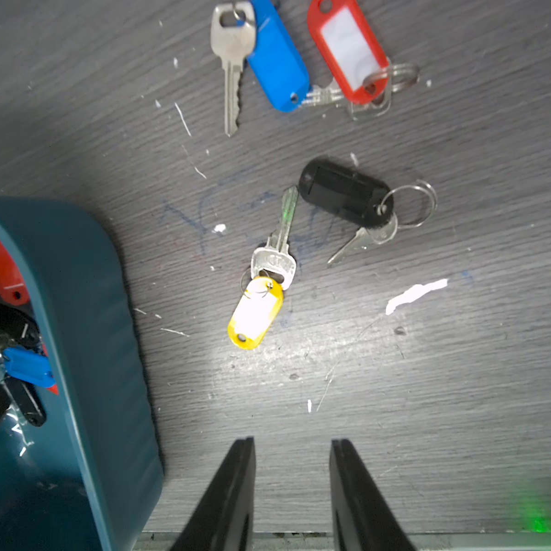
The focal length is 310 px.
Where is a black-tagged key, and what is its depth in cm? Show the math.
Location: (349, 193)
Edge pixels: (301, 175), (392, 212)
Size in the image = sqrt((392 - 301)^2 + (212 - 175)^2) = 98 px
Real size ≈ 4.8 cm
Distance = focal length * real size / size in the image = 310 * 4.8 / 98 = 15.2 cm
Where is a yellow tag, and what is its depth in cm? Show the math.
Location: (260, 303)
Edge pixels: (238, 304), (271, 321)
Size in the image = sqrt((271 - 238)^2 + (321 - 304)^2) = 37 px
Real size ≈ 2.2 cm
Distance = focal length * real size / size in the image = 310 * 2.2 / 37 = 18.4 cm
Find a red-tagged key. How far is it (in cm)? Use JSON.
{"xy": [349, 47], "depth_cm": 13.6}
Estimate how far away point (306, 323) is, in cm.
18.1
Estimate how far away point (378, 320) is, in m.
0.17
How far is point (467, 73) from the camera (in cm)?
13.2
